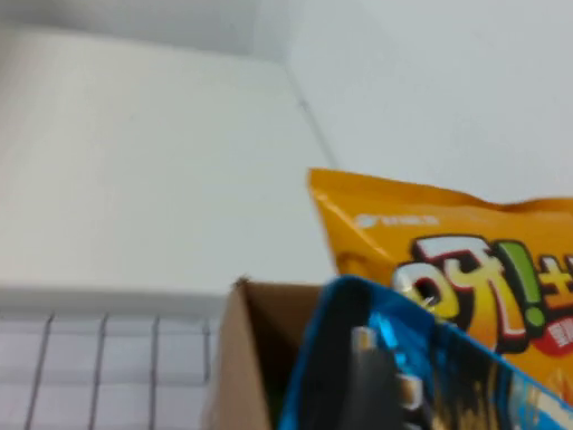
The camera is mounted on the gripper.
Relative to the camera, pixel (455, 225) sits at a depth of 36.7 cm.
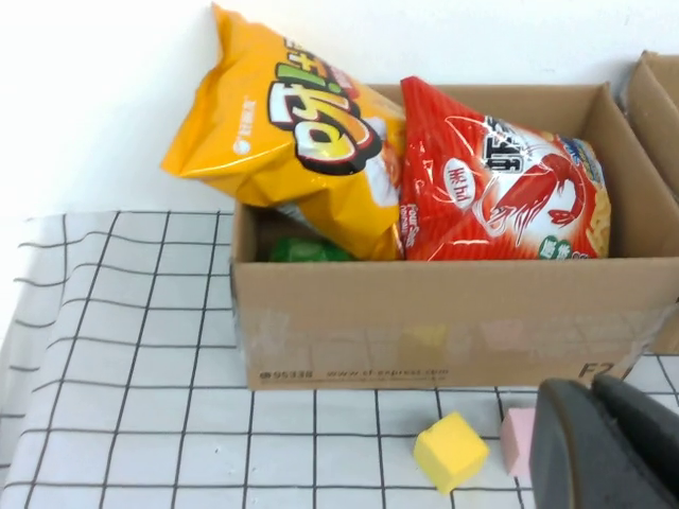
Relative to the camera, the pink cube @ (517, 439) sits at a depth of 44.9 cm.
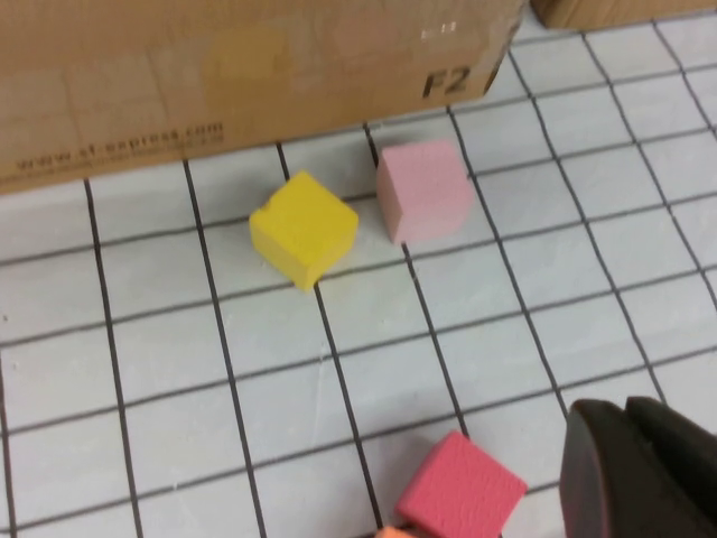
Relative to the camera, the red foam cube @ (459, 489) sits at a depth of 26.9 cm.
